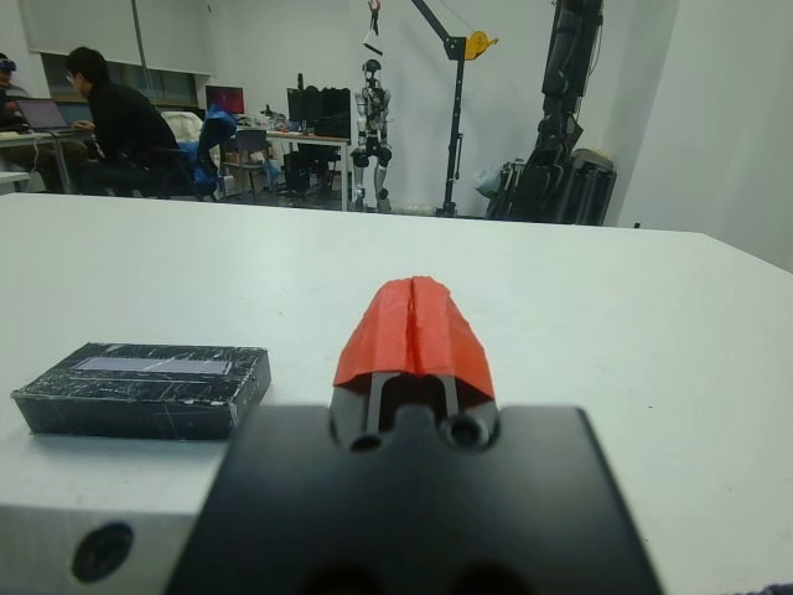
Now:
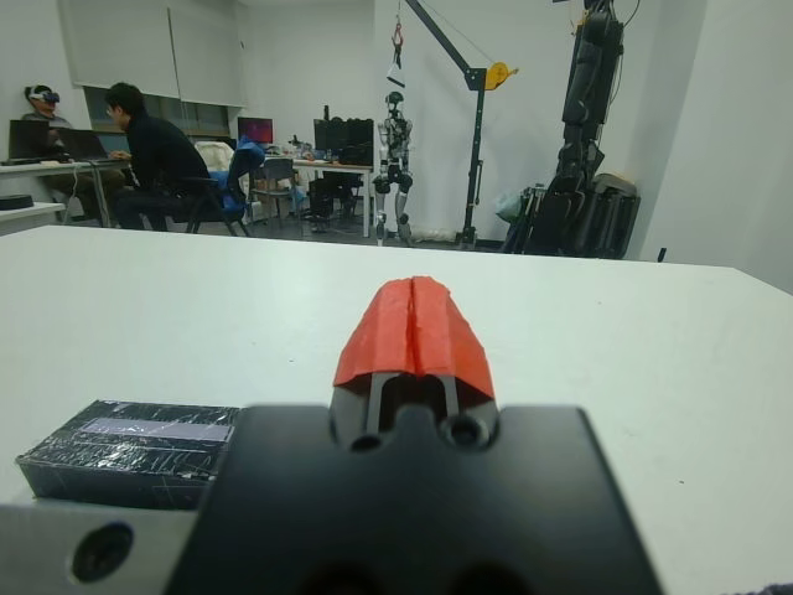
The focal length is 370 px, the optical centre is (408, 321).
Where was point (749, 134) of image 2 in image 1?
[722, 109]
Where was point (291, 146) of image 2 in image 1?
[264, 117]
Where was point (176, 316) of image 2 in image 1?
[158, 275]
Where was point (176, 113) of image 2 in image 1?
[140, 81]
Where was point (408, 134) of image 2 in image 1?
[386, 105]
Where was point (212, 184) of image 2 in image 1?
[182, 155]
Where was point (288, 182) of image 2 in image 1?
[261, 155]
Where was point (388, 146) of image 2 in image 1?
[366, 117]
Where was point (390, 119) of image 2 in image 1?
[368, 89]
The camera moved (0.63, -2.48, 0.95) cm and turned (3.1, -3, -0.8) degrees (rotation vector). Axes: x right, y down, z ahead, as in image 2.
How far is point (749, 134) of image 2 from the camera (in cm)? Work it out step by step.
Match in image 1: (722, 109)
Lens distortion: too large to triangulate
Depth by eye ≈ 208.3 cm
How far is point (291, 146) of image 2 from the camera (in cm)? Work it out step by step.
Match in image 1: (264, 117)
Lens distortion: small
Corrected for the turn = (264, 117) rotated by (-3.1, 3, 0.8) degrees = (292, 144)
Shift in y = 144 − 146 = -2 px, too small to triangulate
Depth by eye ≈ 354.3 cm
